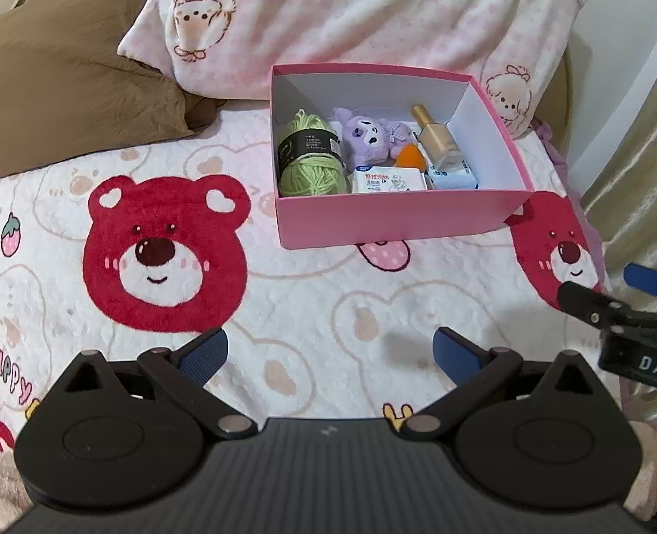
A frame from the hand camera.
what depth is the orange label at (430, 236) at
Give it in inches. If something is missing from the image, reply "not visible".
not visible
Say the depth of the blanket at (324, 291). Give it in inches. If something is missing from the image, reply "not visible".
13.7
